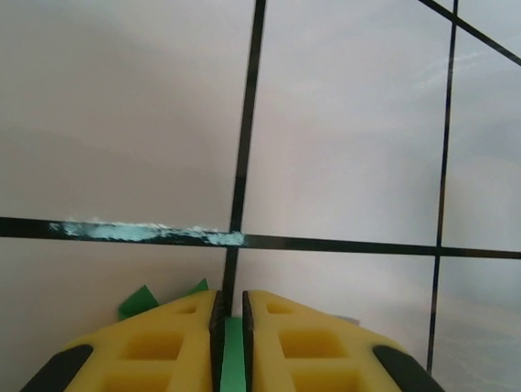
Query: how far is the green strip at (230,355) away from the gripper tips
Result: Roughly 1.6 centimetres.
